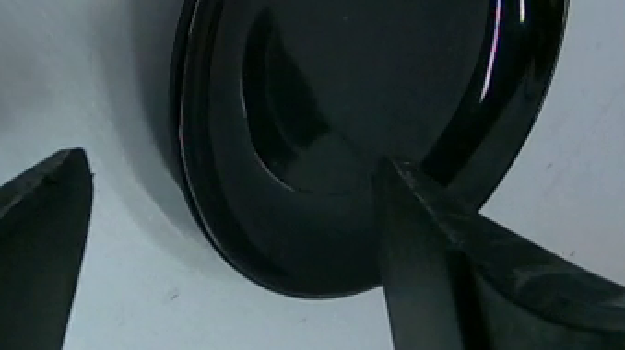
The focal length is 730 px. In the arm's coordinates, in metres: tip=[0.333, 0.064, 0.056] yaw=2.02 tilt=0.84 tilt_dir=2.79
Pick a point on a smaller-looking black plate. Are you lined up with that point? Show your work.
Smaller-looking black plate: pixel (373, 11)
Where the gripper would land if lowered straight down: (136, 115)
Offset right in the picture ≈ 0.076 m
Offset up in the picture ≈ 0.015 m
Picture right, in the arm's axes = (cos(yaw), sin(yaw)) = (cos(2.02), sin(2.02)) = (-0.434, 0.901)
Picture up, in the arm's axes = (-sin(yaw), cos(yaw)) = (-0.901, -0.434)
Move = offset right · picture right + offset up · picture up = 0.076 · (-0.434, 0.901) + 0.015 · (-0.901, -0.434) = (-0.046, 0.062) m
Goal = tip + move = (0.333, 0.064) + (-0.046, 0.062) = (0.287, 0.126) m
Distance to move = √((-0.046)² + 0.062²) = 0.077 m
Lined up (within 0.02 m)? 0.077 ≥ 0.02, so no
